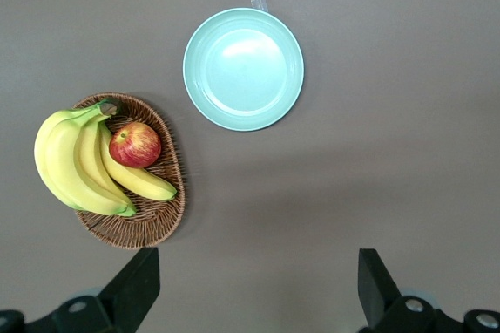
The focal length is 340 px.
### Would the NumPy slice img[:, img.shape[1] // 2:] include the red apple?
No.

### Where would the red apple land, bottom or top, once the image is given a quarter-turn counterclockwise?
Bottom.

